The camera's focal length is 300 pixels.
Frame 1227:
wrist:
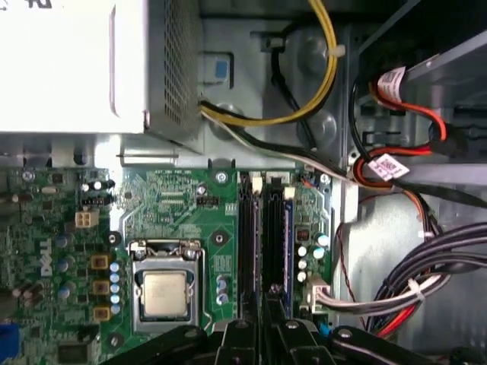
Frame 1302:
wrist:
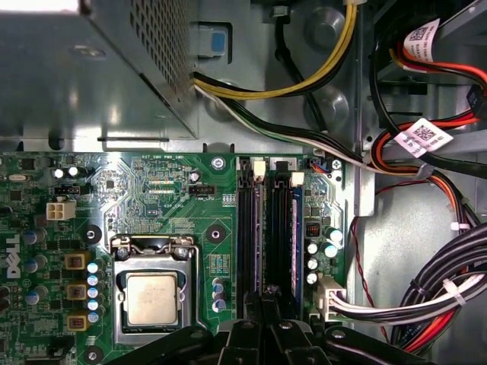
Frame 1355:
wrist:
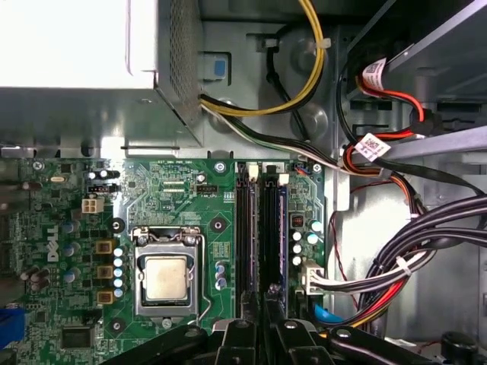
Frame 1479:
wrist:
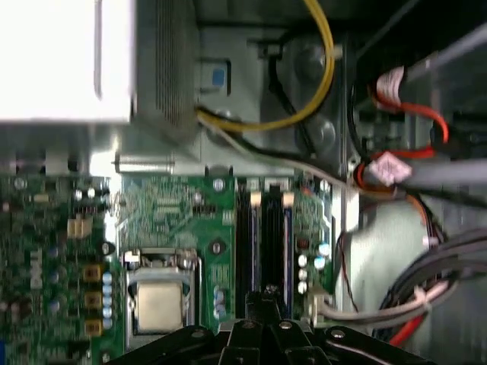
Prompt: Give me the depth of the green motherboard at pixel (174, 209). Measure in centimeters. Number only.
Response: 20.7

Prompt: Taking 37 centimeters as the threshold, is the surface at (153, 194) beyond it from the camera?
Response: No

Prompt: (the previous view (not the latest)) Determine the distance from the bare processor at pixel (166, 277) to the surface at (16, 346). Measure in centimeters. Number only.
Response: 12.2

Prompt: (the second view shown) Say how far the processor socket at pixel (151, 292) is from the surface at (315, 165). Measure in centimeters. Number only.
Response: 12.3

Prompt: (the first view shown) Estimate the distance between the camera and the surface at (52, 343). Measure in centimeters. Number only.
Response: 21.4

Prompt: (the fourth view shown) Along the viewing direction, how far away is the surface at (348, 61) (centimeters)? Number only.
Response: 21.7

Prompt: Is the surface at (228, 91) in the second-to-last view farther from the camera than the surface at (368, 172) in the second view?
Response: Yes

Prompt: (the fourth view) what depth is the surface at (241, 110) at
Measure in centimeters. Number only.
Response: 21.9

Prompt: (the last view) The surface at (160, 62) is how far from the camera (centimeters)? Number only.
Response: 9.0

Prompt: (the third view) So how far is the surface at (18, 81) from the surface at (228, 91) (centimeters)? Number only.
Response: 16.9

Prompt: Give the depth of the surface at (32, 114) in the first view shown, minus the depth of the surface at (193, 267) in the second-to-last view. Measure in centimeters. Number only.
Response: -15.2

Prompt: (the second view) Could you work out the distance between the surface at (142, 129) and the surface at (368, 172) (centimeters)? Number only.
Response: 13.9

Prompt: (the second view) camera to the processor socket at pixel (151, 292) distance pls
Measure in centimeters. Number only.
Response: 17.9

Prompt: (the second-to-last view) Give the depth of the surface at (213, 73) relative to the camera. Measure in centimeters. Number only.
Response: 23.4

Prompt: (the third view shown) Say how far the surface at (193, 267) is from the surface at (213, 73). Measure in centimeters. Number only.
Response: 14.8

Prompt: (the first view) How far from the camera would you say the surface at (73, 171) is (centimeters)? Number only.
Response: 20.7

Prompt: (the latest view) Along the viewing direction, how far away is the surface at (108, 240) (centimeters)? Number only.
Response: 20.4

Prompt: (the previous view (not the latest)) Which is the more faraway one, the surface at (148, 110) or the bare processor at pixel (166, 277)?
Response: bare processor at pixel (166, 277)

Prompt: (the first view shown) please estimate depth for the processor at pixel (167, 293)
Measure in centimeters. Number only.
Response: 21.0

